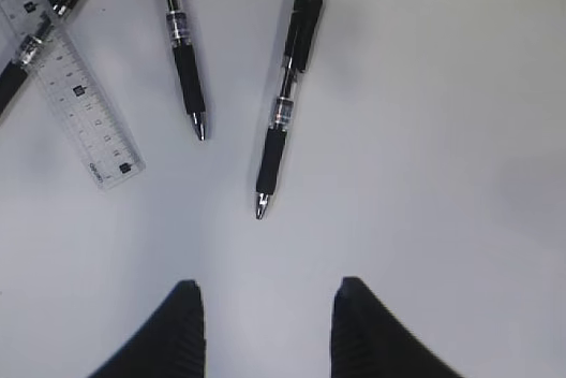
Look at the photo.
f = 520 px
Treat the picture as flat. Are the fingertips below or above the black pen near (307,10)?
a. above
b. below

b. below

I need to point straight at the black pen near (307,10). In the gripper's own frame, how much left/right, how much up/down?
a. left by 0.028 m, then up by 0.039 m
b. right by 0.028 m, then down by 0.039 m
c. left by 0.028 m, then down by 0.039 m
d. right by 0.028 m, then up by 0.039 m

d. right by 0.028 m, then up by 0.039 m

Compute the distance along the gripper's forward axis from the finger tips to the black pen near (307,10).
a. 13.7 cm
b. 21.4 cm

b. 21.4 cm

